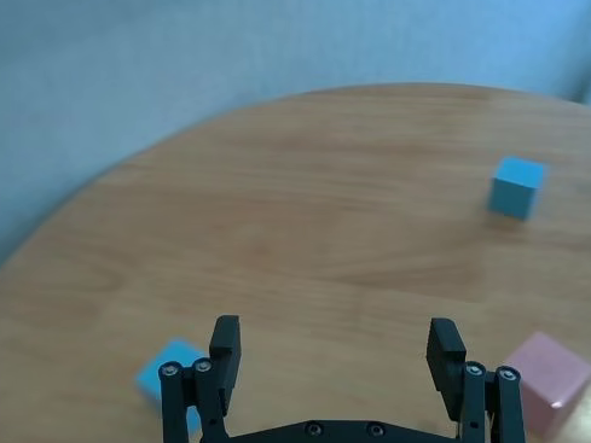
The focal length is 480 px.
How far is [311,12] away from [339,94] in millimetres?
122

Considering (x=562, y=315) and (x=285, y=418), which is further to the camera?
(x=562, y=315)

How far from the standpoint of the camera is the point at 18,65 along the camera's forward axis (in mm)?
376

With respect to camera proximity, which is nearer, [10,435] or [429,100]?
[10,435]

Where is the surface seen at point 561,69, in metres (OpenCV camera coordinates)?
(0.729, -0.417, 1.266)

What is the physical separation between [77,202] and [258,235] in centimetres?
17.9

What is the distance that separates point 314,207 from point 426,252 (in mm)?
98

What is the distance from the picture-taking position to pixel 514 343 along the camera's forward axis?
0.874 feet

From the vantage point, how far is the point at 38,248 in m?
0.382

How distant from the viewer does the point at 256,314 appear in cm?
30.5

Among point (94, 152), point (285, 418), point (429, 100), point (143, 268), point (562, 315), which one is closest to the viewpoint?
point (285, 418)

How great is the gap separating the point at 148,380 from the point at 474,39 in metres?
0.860

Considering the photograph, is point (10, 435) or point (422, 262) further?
point (422, 262)

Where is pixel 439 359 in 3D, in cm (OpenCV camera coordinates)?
(5.0, 4.8, 16.3)

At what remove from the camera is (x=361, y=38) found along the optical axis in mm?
649

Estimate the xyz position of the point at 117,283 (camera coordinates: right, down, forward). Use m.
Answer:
(-0.127, 0.044, 0.342)

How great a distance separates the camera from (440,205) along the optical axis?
0.364 metres

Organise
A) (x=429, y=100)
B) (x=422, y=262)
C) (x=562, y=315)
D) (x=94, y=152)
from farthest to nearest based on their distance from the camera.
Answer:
(x=429, y=100) > (x=94, y=152) > (x=422, y=262) > (x=562, y=315)

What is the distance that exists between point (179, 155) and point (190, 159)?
1.6 centimetres

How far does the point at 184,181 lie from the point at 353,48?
0.345m

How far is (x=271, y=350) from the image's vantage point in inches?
11.14

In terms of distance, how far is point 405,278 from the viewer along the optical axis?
12.32 inches

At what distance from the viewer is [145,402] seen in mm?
266
